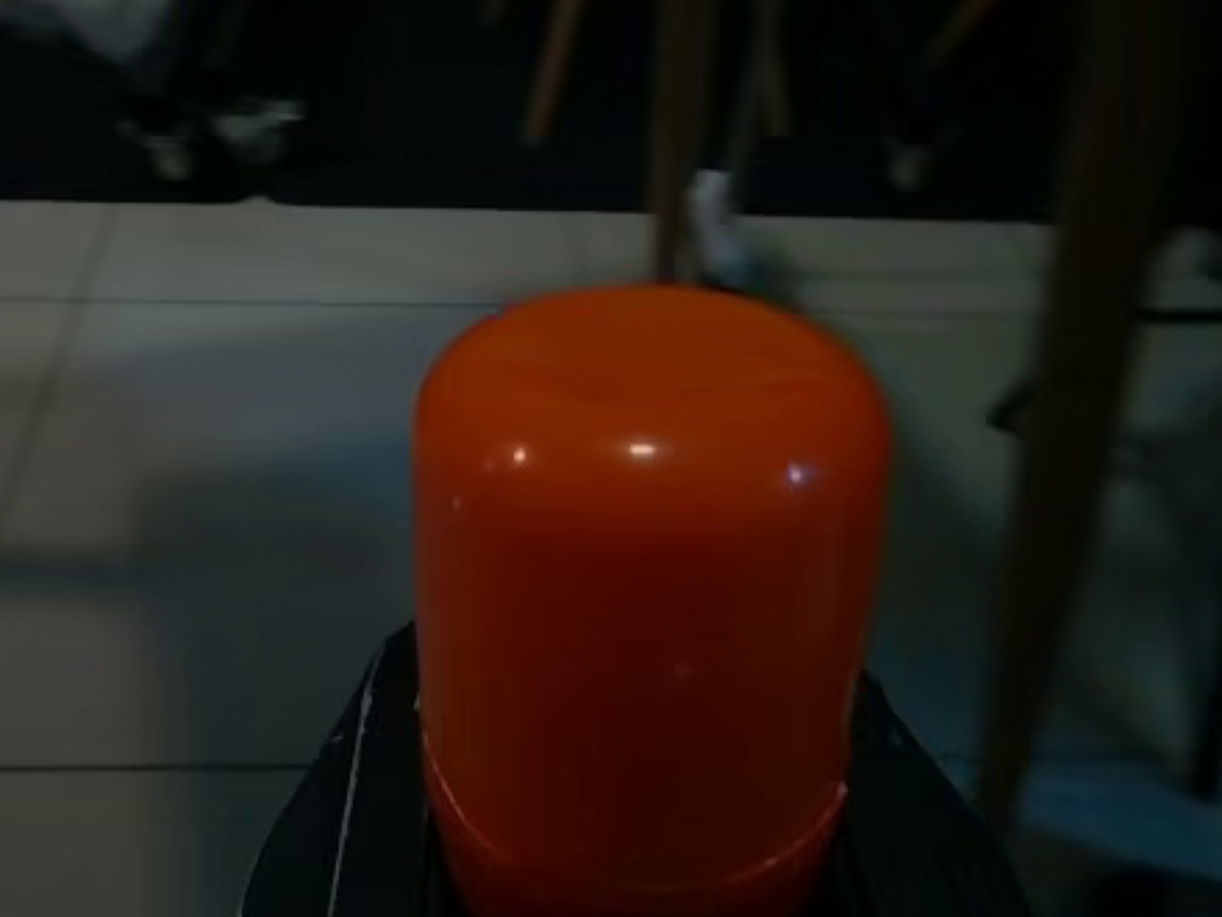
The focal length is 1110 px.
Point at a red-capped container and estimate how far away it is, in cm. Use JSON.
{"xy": [648, 468], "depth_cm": 5.7}
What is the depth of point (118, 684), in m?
0.87
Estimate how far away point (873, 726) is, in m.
0.08
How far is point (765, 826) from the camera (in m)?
0.06
